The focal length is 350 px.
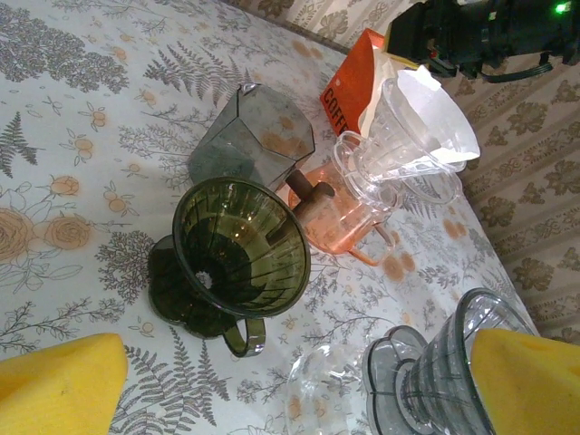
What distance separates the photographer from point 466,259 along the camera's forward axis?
0.601m

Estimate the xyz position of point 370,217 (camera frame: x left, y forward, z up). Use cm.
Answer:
(-7.9, 36.2, 0.0)

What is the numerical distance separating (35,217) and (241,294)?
15.7 centimetres

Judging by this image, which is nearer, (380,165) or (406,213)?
(380,165)

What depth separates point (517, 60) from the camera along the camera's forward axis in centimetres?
71.3

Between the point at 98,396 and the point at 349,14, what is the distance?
75.7cm

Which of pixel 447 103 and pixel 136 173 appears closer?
pixel 136 173

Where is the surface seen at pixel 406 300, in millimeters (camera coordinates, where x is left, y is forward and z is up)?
(-145, 451, -105)

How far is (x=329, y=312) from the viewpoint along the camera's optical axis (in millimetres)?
367

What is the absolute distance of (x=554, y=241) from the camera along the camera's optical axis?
0.667 meters

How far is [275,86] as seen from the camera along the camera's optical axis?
50.5 centimetres

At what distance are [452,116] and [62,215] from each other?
1.143ft

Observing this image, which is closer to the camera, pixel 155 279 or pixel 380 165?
pixel 155 279

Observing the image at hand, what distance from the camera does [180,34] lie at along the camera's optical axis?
43.7 centimetres

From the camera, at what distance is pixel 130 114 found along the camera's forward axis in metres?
0.337

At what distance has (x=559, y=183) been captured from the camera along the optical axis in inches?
25.99

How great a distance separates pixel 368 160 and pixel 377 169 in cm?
1.2
